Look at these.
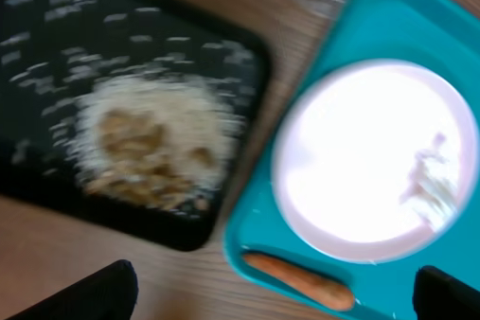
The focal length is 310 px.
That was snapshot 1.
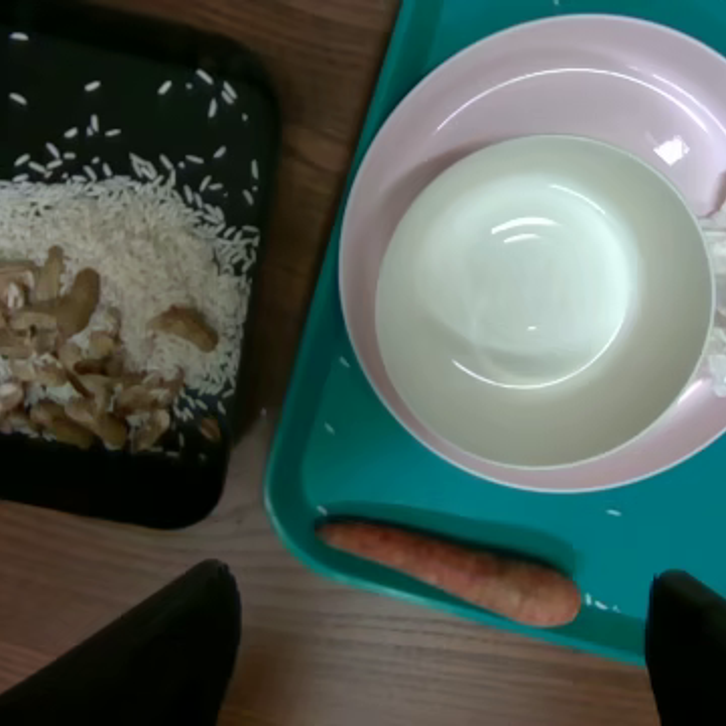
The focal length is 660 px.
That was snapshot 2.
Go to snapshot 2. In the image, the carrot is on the right.
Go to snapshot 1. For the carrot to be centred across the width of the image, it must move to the left.
